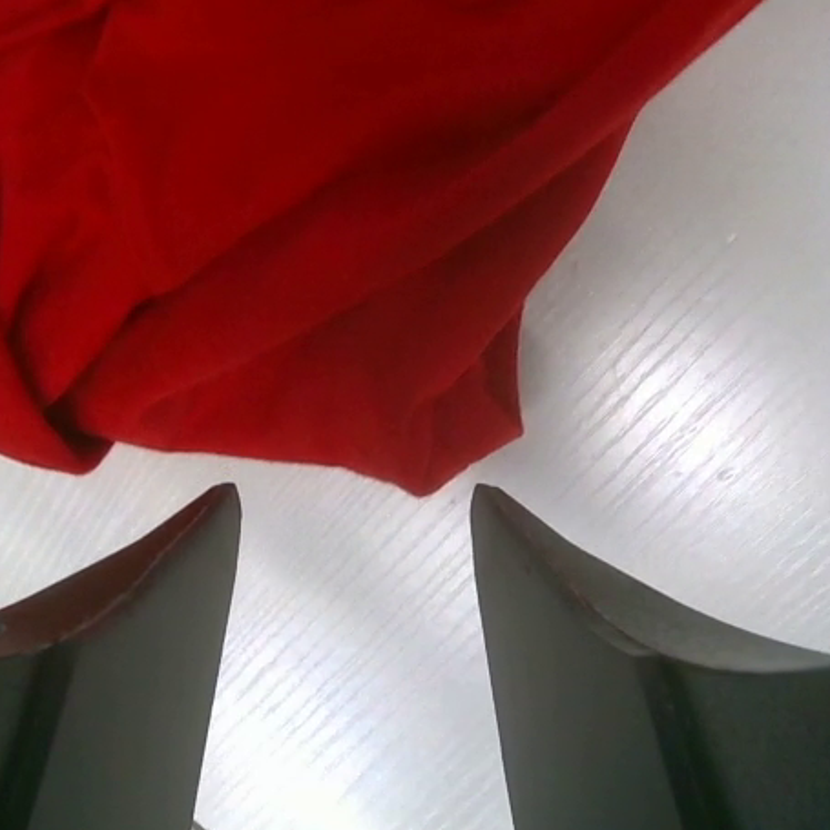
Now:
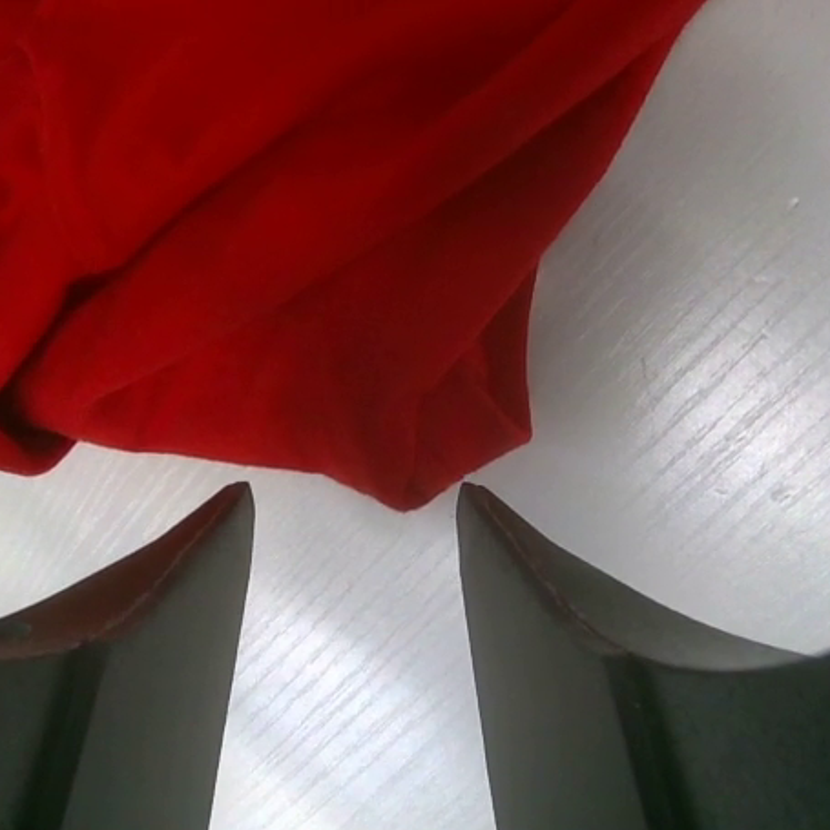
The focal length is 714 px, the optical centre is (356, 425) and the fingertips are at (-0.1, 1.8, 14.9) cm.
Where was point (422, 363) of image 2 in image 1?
[438, 372]
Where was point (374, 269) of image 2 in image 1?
[398, 296]
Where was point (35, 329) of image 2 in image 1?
[96, 344]
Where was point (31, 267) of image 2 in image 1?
[97, 290]
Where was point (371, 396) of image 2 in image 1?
[396, 400]
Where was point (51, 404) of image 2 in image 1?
[103, 410]
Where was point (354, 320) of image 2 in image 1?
[381, 338]
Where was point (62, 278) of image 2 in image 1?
[132, 299]
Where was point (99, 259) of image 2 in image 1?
[164, 284]
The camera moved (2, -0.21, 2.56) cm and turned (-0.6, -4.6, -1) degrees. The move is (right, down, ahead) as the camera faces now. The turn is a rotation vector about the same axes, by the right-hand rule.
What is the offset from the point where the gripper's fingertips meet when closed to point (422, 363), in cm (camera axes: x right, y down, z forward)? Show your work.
In image 1: (438, 372)
Lens distortion: small
With the camera's turn undone = (438, 372) rotated by (0.6, 4.6, 1) degrees = (498, 366)
Shift in x = 498 − 422 = 76 px
Pixels from centre = 498 − 356 = 142 px
Depth = (focal length × move right − pixels from centre × move ahead) / shift = (714 × 2 − 142 × 2.56) / 76 = (1428 − 363.52) / 76 = 1064.48 / 76 = 14.0 cm
Right of the camera = (x − centre x) × depth / focal length = (422 − 356) × 14.0 / 714 = 1.3 cm
Down from the camera = (y − centre y) × depth / focal length = (363 − 425) × 14.0 / 714 = -1.2 cm
Offset = (right, down, depth) − fingertips = (1.3, -1.2, 14.0) − (-0.1, 1.8, 14.9) = (1.4, -3.0, -0.9) cm
Between the fingers? no
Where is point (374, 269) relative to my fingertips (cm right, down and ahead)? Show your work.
In image 1: (398, 296)
Lens distortion: small
With the camera's turn undone = (398, 296) rotated by (0.6, 4.6, 1) degrees = (458, 288)
Shift in x = 458 − 374 = 84 px
Pixels from centre = 458 − 356 = 102 px
Depth = (focal length × move right − pixels from centre × move ahead) / shift = (714 × 2 − 102 × 2.56) / 84 = (1428 − 261.12) / 84 = 1166.88 / 84 = 13.9 cm
Right of the camera = (x − centre x) × depth / focal length = (374 − 356) × 13.9 / 714 = 0.4 cm
Down from the camera = (y − centre y) × depth / focal length = (269 − 425) × 13.9 / 714 = -3.0 cm
Offset = (right, down, depth) − fingertips = (0.4, -3.0, 13.9) − (-0.1, 1.8, 14.9) = (0.5, -4.8, -1.0) cm
Between the fingers? no
